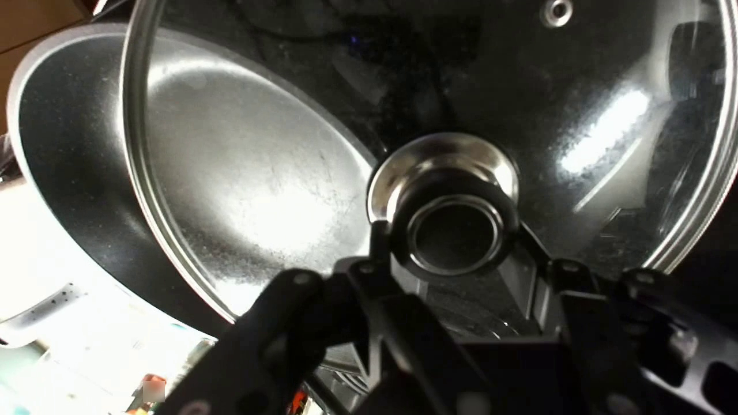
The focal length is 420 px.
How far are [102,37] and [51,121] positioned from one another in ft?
0.26

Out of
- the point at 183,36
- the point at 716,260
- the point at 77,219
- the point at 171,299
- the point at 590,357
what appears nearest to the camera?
the point at 590,357

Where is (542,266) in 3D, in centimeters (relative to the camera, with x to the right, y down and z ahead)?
(5.5, 1.8, 13.6)

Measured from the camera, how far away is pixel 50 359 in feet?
1.88

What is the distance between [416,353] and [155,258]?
1.089 feet

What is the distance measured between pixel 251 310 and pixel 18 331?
0.42m

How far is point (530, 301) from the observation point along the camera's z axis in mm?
145

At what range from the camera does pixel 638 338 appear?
11.6 centimetres

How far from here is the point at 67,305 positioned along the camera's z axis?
1.260ft

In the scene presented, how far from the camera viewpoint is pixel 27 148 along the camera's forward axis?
0.26 m

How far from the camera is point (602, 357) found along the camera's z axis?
8.1 cm

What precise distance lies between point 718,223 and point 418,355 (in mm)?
272

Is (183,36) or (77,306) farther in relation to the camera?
(77,306)

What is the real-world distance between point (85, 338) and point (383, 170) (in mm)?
578

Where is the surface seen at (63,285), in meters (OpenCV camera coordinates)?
(-0.276, 0.068, 0.380)

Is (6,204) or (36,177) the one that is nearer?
(36,177)

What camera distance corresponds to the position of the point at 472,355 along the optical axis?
3.68 inches

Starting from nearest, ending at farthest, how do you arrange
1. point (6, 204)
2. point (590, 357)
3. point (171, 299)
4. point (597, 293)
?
1. point (590, 357)
2. point (597, 293)
3. point (171, 299)
4. point (6, 204)

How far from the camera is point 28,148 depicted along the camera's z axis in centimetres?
25.6

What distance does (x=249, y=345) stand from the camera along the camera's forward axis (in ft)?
0.30

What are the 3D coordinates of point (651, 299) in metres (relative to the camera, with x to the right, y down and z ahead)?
(0.075, 0.024, 0.113)

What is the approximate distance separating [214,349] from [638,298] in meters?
0.11

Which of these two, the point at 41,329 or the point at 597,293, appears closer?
the point at 597,293
